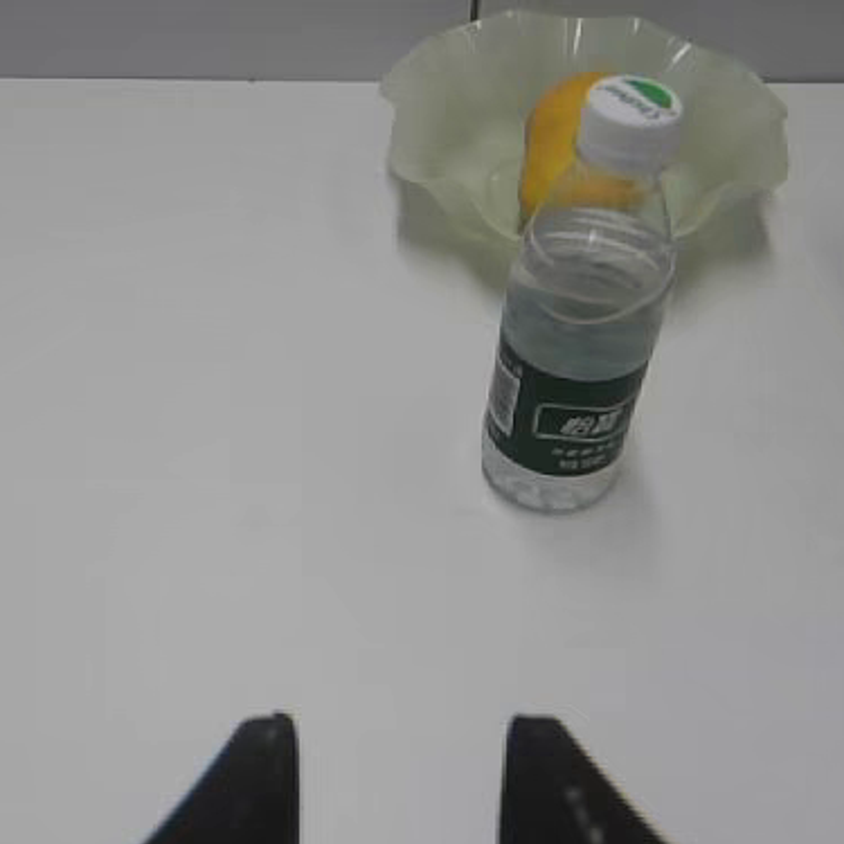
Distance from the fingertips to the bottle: twenty-eight centimetres.
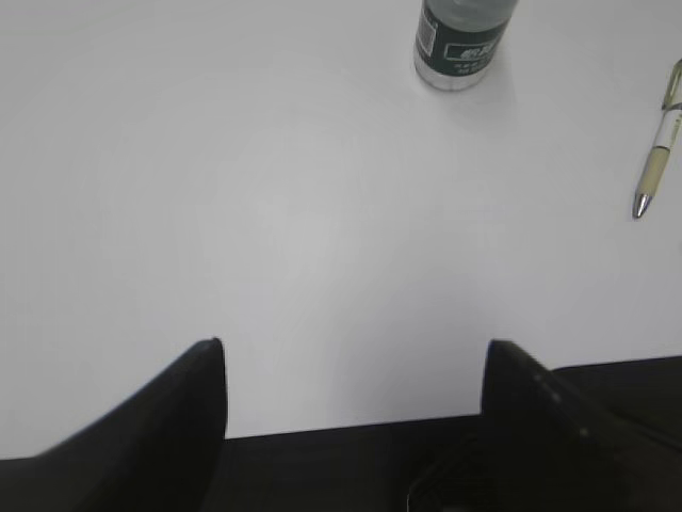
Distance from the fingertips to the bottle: twenty-seven centimetres.
